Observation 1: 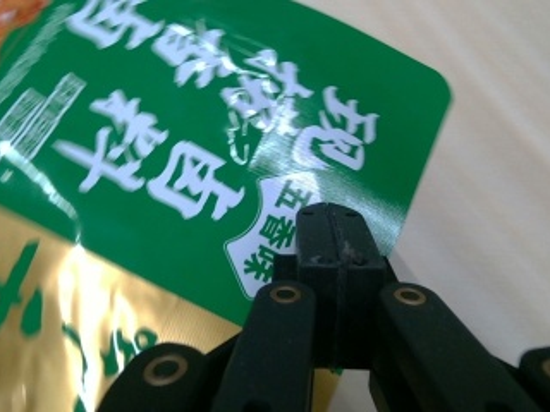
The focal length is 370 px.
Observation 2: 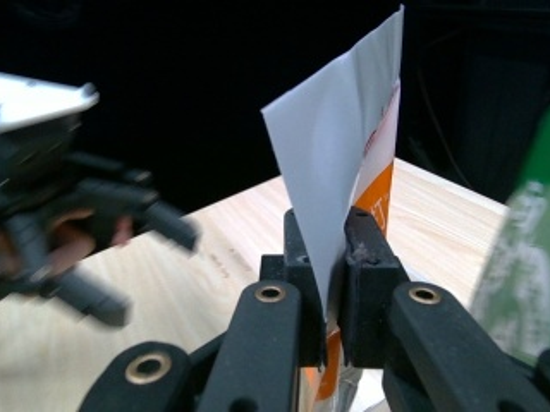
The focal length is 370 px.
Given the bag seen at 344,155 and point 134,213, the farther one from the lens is point 134,213.
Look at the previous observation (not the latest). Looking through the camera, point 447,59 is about 5.8 inches away.
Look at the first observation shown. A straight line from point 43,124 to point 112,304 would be 2.8 inches long.
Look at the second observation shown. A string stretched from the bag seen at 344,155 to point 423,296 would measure 1.2 inches.
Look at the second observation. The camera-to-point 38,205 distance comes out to 9.0 inches.
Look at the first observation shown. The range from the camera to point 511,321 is 4.9 inches.
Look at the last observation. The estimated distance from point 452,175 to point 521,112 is 13.9 inches.
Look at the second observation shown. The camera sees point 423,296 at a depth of 2.6 inches.
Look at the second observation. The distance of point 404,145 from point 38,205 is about 56.3 inches.
